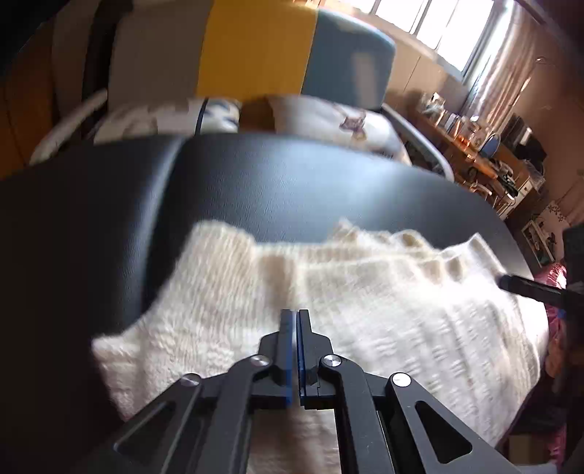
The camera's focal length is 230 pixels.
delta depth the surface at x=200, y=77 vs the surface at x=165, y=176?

28.5 centimeters

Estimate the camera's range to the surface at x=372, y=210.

23.8 centimeters

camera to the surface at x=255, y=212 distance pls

19.9 centimeters

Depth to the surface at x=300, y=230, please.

19.7 centimeters

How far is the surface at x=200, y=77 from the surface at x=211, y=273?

70.5 centimeters

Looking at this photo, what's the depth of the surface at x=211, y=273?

13.0 centimeters

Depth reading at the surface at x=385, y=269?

15.6 centimeters

